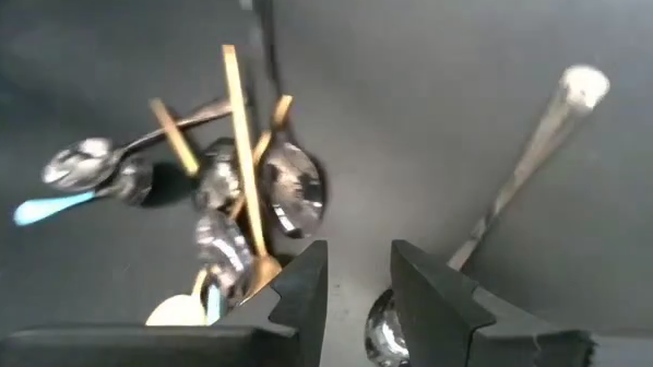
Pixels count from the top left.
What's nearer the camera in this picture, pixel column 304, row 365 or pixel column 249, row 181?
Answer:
pixel column 304, row 365
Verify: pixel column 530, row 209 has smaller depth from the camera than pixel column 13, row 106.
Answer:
yes
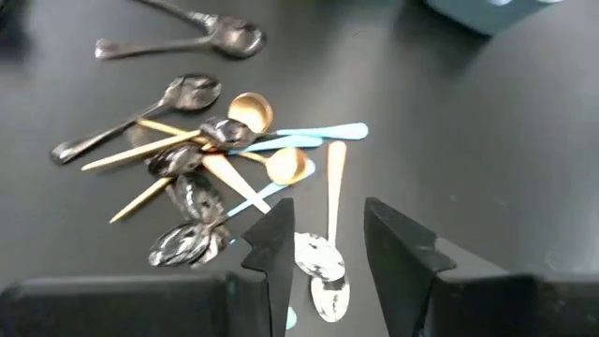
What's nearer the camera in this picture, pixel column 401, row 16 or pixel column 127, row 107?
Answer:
pixel column 127, row 107
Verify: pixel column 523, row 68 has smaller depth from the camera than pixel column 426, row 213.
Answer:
no
